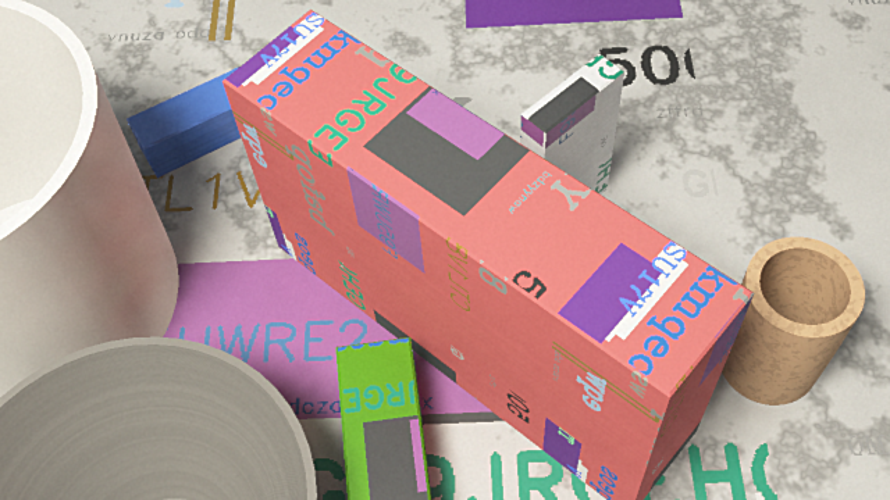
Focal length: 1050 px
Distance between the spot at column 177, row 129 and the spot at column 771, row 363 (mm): 241
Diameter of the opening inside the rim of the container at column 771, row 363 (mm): 28
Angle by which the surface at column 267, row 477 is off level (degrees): 55
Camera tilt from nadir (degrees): 32
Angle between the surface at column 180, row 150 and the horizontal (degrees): 90
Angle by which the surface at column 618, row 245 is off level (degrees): 0
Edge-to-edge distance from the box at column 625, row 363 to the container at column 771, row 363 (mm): 21
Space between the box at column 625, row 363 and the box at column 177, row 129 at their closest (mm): 47
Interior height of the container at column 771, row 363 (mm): 50
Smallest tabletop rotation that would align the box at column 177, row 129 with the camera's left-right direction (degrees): 31
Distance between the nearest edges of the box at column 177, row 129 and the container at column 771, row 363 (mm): 203
